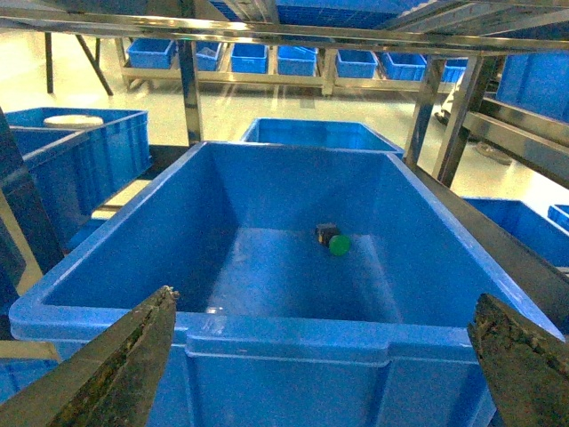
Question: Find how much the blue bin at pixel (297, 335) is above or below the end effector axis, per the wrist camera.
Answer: 9.4 cm down

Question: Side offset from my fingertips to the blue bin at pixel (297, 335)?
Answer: 0.7 cm left

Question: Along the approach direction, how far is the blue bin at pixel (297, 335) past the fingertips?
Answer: 7.5 cm

